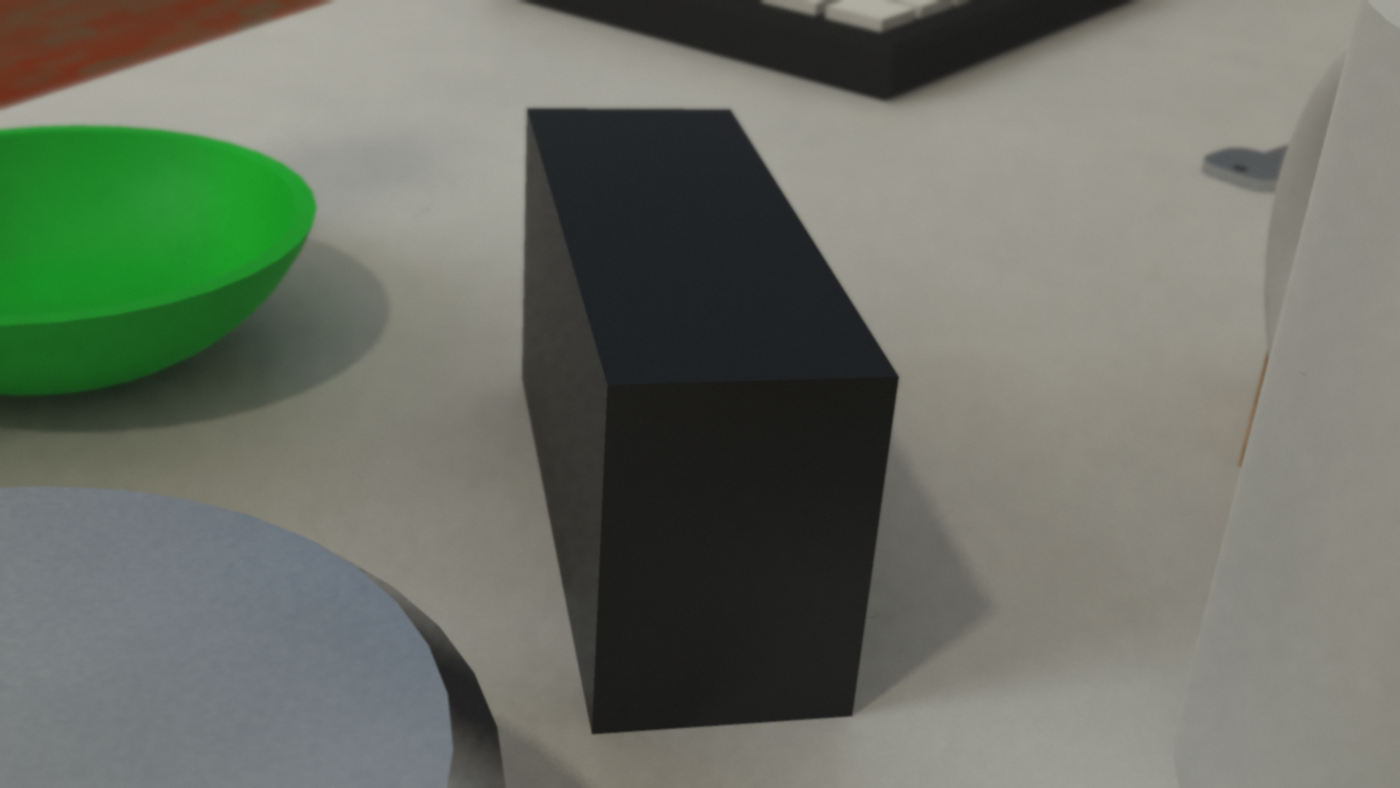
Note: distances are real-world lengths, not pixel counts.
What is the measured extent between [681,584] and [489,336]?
103 mm

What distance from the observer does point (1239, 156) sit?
0.364 m

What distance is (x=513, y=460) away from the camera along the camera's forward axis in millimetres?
232

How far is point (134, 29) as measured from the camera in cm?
292.1

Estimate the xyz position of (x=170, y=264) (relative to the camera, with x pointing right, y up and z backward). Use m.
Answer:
(-0.087, 0.021, -0.271)

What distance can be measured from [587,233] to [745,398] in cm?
4.0

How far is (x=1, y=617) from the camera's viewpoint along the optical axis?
135 mm

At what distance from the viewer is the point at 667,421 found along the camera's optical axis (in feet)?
0.536

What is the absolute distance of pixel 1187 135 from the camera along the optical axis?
385mm

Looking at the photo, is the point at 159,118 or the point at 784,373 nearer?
the point at 784,373

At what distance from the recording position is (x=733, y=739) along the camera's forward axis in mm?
181

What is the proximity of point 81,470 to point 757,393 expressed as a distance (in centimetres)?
10.7

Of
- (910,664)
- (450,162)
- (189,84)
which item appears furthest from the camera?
(189,84)

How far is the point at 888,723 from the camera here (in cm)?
18.5

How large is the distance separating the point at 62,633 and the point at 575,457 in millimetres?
67

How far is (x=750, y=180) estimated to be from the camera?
0.700 feet

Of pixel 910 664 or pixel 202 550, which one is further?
pixel 910 664

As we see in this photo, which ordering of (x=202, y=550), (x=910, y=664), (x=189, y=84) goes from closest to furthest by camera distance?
(x=202, y=550) → (x=910, y=664) → (x=189, y=84)

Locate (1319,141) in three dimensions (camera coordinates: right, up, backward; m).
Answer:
(0.078, 0.032, -0.207)

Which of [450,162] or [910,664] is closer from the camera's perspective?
[910,664]

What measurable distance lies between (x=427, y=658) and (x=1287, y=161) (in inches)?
5.37

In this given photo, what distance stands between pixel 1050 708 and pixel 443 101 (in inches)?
9.06

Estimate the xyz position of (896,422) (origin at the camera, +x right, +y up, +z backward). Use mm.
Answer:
(30, -4, -249)
